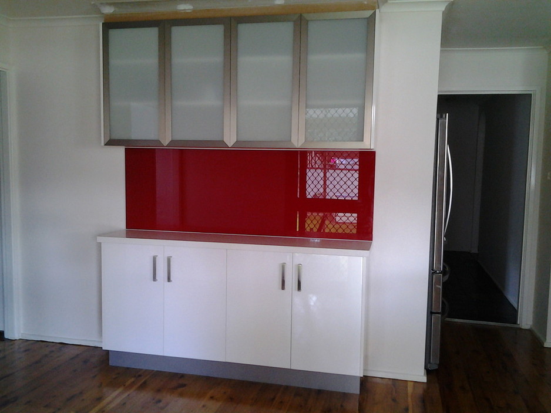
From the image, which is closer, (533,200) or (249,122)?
(249,122)

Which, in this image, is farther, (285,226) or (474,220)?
(474,220)

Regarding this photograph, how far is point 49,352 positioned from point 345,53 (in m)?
2.99

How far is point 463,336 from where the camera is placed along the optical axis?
153 inches

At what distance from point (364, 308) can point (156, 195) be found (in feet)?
5.58

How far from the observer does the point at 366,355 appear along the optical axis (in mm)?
3150

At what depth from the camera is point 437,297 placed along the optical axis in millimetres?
3170

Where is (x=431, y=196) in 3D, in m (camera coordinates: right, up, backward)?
(1.01, 0.06, -3.00)

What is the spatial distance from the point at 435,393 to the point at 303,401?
0.85m

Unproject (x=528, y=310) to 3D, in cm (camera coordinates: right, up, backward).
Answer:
(224, -92, -408)

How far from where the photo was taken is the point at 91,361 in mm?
3285

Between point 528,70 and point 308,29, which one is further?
point 528,70

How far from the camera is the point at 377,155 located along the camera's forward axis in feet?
10.0

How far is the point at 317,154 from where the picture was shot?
10.4ft

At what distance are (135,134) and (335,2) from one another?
154 cm

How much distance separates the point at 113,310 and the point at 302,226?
142 centimetres

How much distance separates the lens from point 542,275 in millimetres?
3836

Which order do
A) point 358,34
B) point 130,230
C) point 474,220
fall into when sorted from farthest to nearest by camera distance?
point 474,220
point 130,230
point 358,34

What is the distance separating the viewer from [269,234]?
3.28 m

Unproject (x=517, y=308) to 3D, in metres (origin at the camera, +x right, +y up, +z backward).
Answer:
(2.21, -0.93, -4.20)

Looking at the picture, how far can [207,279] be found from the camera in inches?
118

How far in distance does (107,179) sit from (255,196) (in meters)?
1.13

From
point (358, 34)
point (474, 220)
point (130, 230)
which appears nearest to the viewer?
point (358, 34)
